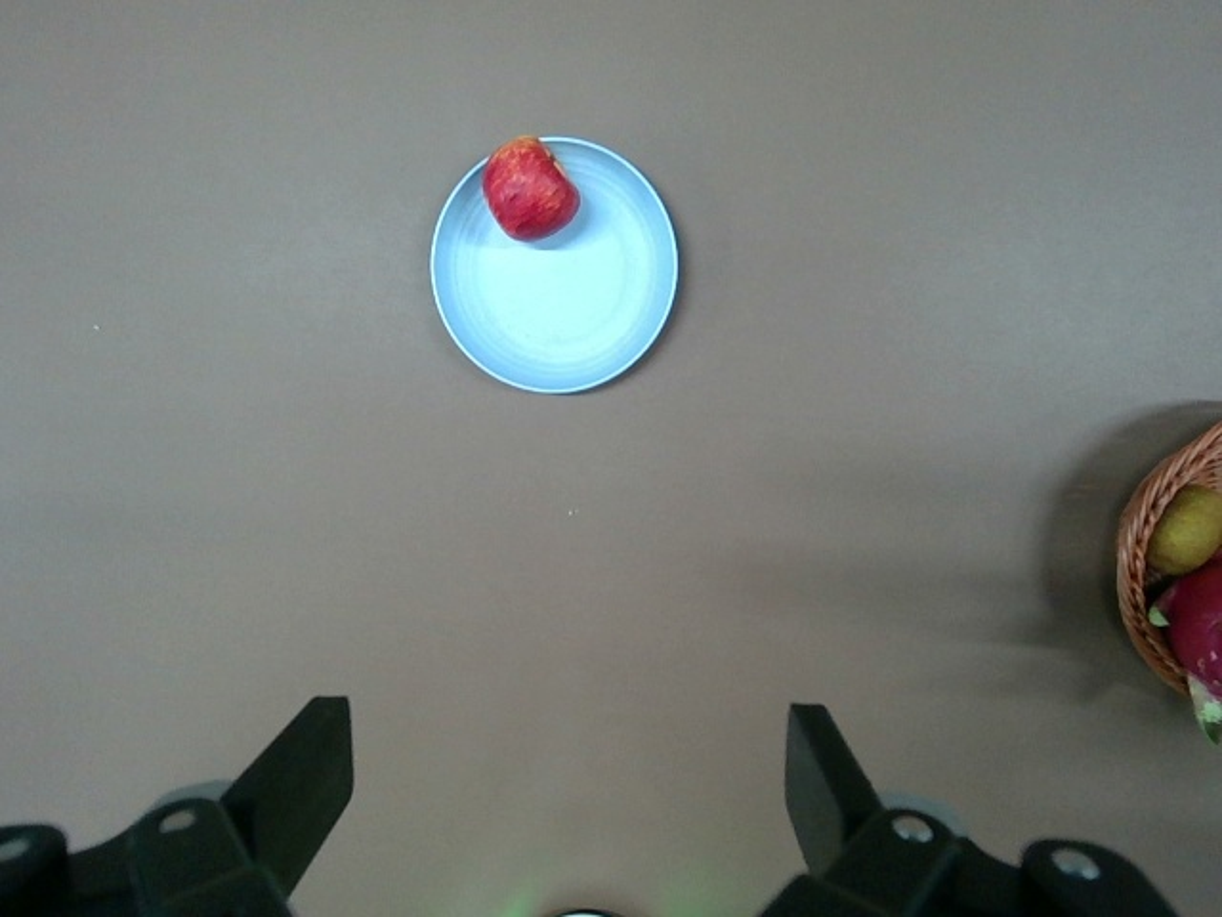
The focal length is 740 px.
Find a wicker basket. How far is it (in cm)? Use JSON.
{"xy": [1142, 511], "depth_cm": 53.7}
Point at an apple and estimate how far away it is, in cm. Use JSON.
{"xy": [531, 199], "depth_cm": 53.4}
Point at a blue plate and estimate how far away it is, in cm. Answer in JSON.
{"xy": [554, 314], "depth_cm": 60.6}
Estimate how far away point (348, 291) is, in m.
0.62
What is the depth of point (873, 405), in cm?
60.4
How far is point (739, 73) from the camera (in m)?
0.57
